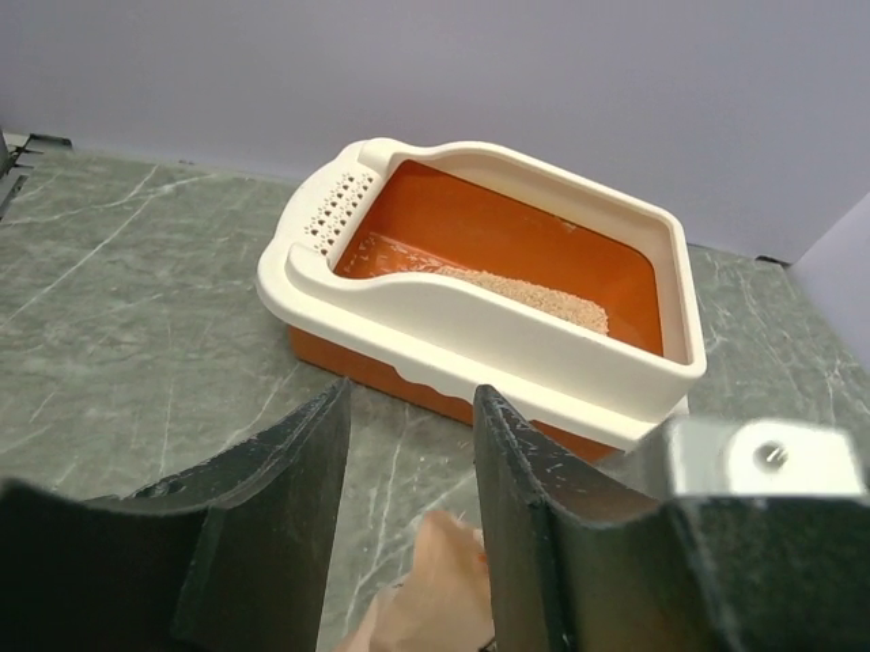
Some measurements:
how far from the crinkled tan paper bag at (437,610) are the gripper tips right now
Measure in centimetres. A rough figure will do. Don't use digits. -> sixteen centimetres
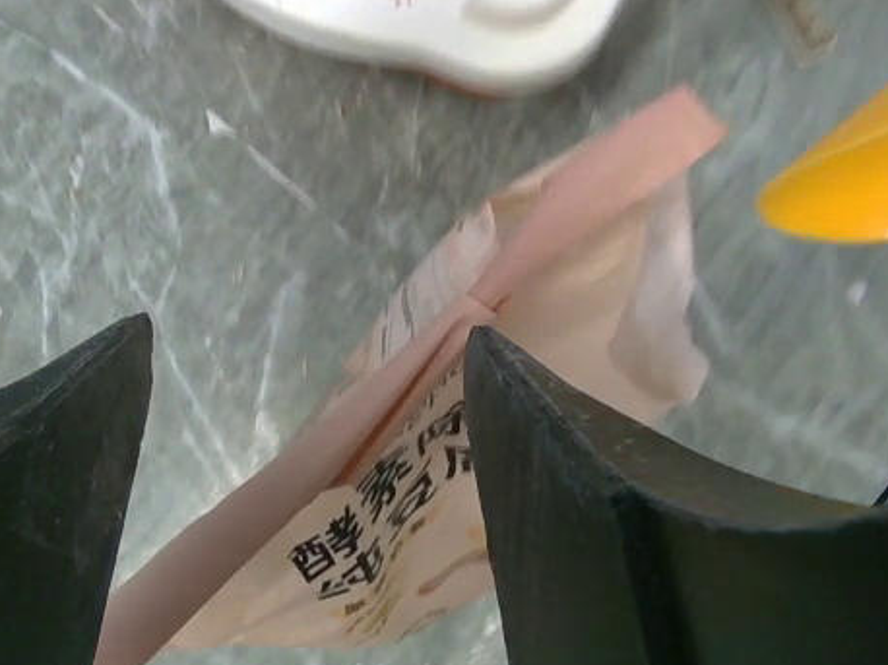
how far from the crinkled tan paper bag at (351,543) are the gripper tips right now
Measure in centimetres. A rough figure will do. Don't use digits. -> eleven centimetres
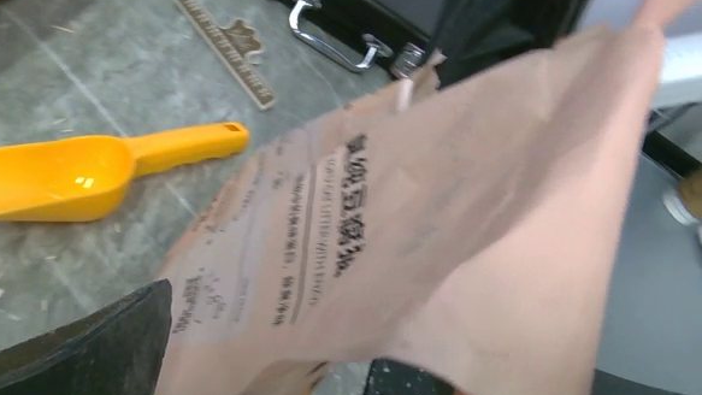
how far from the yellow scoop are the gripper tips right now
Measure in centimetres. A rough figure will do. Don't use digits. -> twenty-four centimetres
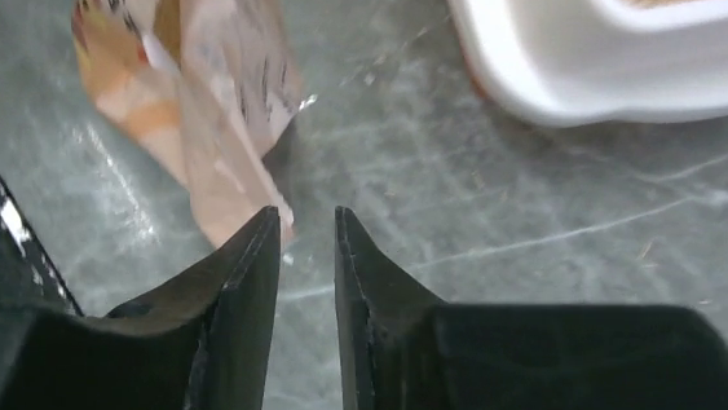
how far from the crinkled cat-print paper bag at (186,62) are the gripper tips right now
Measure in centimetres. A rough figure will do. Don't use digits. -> eight centimetres
